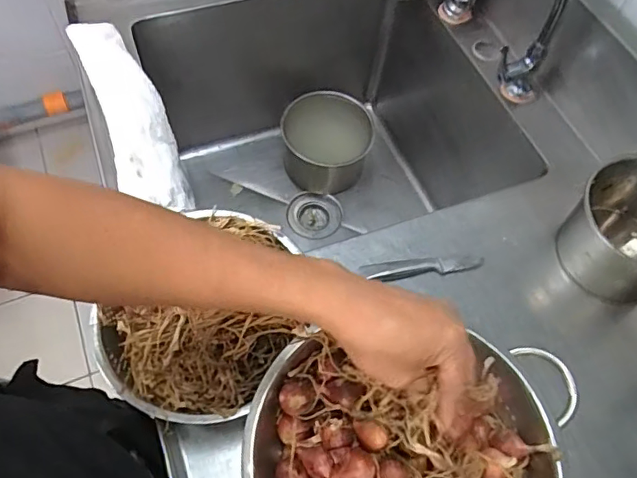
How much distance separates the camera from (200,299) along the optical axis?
0.35m

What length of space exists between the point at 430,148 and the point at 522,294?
719 mm

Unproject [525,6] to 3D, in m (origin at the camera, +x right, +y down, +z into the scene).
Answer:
(0.340, -0.382, 0.856)

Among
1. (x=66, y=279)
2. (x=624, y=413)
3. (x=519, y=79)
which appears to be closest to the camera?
(x=66, y=279)

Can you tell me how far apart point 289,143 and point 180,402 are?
0.66m

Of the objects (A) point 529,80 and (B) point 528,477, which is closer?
(B) point 528,477

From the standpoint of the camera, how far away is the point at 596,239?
62.6 centimetres

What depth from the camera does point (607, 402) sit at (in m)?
0.60

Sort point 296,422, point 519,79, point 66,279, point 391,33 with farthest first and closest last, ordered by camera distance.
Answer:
1. point 391,33
2. point 519,79
3. point 296,422
4. point 66,279

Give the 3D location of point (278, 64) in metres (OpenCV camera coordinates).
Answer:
(-0.087, -0.373, 1.105)

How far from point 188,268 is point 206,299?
28 mm

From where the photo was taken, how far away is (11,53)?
4.870 feet

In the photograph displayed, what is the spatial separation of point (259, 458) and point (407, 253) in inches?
12.00

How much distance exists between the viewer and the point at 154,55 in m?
0.89

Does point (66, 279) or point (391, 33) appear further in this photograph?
point (391, 33)

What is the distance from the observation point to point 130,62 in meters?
0.77

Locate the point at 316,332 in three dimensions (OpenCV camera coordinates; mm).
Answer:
(-3, 90, 500)

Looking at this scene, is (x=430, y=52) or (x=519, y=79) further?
(x=430, y=52)

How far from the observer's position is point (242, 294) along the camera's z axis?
1.149 ft

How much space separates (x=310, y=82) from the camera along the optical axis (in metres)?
1.18

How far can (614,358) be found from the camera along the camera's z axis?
27.40 inches

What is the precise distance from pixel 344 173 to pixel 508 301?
0.51 metres

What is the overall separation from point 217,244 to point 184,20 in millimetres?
650
